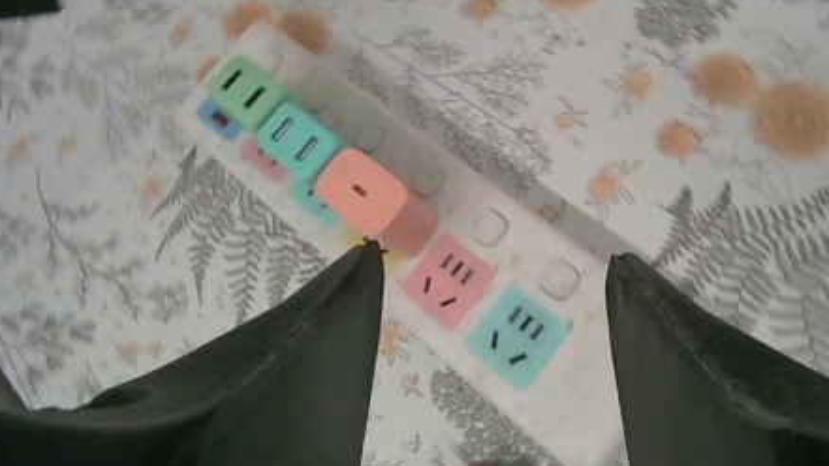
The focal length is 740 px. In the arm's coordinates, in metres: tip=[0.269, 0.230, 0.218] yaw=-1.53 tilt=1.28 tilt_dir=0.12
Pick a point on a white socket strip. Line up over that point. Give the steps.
White socket strip: pixel (566, 408)
Spot straight below the gripper: (611, 390)
Gap right in the image ≈ -0.015 m
Gap up in the image ≈ -0.011 m
Image right, in the arm's axes = (cos(yaw), sin(yaw)) = (cos(-1.53), sin(-1.53)) = (0.041, -0.999)
Image up, in the arm's axes = (-sin(yaw), cos(yaw)) = (0.999, 0.041)
Move = gap right · image right + gap up · image up = -0.015 · (0.041, -0.999) + (-0.011) · (0.999, 0.041) = (-0.012, 0.015) m
Target = tip + move = (0.269, 0.230) + (-0.012, 0.015) = (0.257, 0.245) m
Distance to move = √((-0.012)² + 0.015²) = 0.019 m
Already lined up (within 0.02 m)? 0.019 < 0.02, so yes
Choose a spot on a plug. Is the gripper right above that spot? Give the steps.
Plug: pixel (354, 185)
Spot straight below the gripper: (611, 390)
Gap right in the image ≈ -0.099 m
Gap up in the image ≈ 0.080 m
Image right, in the arm's axes = (cos(yaw), sin(yaw)) = (cos(-1.53), sin(-1.53)) = (0.041, -0.999)
Image up, in the arm's axes = (-sin(yaw), cos(yaw)) = (0.999, 0.041)
Move = gap right · image right + gap up · image up = -0.099 · (0.041, -0.999) + 0.080 · (0.999, 0.041) = (0.076, 0.102) m
Target = tip + move = (0.269, 0.230) + (0.076, 0.102) = (0.345, 0.332) m
Distance to move = √(0.076² + 0.102²) = 0.127 m
Lined up (within 0.02 m)? 0.127 ≥ 0.02, so no
